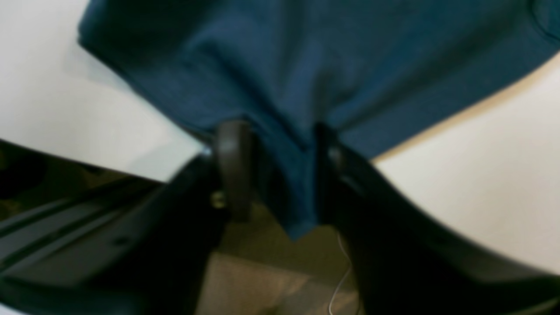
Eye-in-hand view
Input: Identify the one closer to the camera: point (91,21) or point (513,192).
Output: point (91,21)
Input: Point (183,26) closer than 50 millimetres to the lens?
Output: no
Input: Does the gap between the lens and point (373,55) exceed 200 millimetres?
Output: no
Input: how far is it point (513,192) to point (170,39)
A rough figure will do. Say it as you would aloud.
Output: one hundred sixty-eight millimetres
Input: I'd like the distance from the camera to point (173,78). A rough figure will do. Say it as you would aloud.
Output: ninety-seven millimetres
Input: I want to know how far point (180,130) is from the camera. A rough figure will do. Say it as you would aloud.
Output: one hundred six millimetres
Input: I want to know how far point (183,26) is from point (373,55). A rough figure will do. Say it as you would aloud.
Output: seventy-seven millimetres
